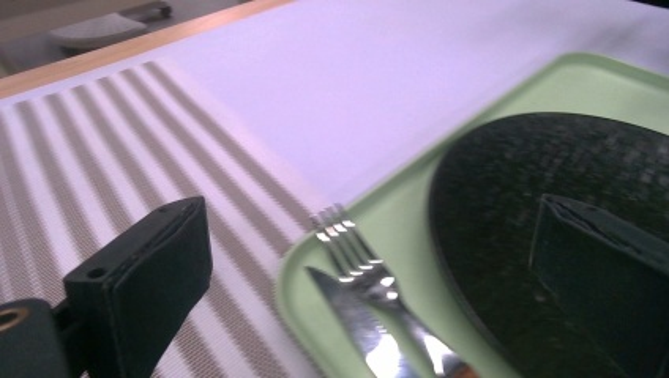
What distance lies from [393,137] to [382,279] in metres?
0.13

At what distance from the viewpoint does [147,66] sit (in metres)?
0.35

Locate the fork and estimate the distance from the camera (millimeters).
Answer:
(352, 257), 195 millimeters

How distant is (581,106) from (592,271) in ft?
0.94

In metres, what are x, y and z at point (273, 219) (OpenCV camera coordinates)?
(-0.038, 0.020, 0.218)

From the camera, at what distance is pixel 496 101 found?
284mm

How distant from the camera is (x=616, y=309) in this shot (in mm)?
67

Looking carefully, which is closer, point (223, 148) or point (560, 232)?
point (560, 232)

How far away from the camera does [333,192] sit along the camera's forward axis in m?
0.23

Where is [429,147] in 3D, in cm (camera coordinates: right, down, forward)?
(7.5, -3.2, 26.4)

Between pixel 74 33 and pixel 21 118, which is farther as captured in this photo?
pixel 74 33

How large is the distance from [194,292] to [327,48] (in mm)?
348

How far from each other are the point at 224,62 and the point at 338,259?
0.877 feet

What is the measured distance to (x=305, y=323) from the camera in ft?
0.55

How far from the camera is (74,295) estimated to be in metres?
0.06

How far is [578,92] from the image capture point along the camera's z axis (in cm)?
30.9

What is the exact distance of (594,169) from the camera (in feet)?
0.76

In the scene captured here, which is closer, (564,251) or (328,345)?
(564,251)
